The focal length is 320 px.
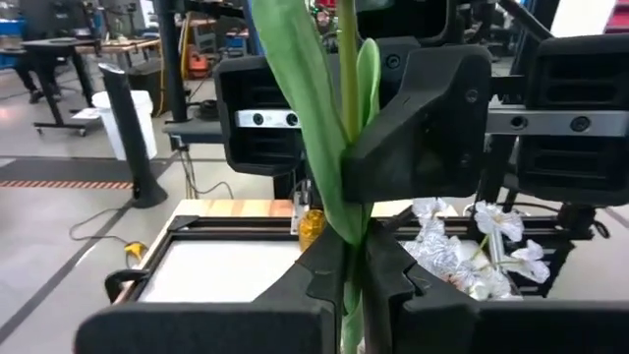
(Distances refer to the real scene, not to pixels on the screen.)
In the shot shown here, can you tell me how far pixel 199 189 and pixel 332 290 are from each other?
2737 millimetres

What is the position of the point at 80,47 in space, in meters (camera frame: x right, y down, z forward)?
(-2.700, -1.505, 3.582)

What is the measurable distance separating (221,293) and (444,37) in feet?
1.987

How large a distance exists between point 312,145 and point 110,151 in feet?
12.764

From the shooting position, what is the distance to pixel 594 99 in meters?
0.121

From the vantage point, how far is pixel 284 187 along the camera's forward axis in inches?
41.67

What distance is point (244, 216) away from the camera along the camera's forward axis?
2.673 feet

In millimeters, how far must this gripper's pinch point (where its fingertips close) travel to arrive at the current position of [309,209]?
650

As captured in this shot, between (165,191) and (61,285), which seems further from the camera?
(165,191)

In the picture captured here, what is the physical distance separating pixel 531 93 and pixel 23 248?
2.765 m

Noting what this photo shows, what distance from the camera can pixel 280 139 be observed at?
0.175 meters

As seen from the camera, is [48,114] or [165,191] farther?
[48,114]

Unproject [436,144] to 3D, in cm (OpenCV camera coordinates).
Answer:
(4.4, -1.3, 11.7)

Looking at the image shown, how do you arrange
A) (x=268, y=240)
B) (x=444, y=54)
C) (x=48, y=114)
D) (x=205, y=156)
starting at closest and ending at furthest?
(x=444, y=54) → (x=268, y=240) → (x=205, y=156) → (x=48, y=114)

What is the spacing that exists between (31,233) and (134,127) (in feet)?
3.234

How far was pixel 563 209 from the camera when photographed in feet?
2.550

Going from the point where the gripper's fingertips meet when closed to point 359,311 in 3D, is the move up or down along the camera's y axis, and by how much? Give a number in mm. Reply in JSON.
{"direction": "down", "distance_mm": 22}

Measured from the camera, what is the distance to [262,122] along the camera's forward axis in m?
0.167

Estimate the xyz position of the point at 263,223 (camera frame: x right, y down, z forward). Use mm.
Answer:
(-134, 109, 797)

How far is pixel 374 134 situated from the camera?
88mm

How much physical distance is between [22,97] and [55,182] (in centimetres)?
345.9

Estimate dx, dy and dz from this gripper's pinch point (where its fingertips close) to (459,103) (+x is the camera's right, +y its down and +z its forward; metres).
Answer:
(0.040, -0.046, 0.002)

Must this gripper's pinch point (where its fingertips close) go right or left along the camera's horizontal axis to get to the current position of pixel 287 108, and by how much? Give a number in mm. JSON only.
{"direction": "left", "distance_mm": 25}

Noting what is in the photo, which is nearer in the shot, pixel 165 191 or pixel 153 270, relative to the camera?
pixel 153 270

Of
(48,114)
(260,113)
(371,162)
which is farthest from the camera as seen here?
(48,114)

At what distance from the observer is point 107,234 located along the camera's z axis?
2139 millimetres

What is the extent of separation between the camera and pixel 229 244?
2.445 ft
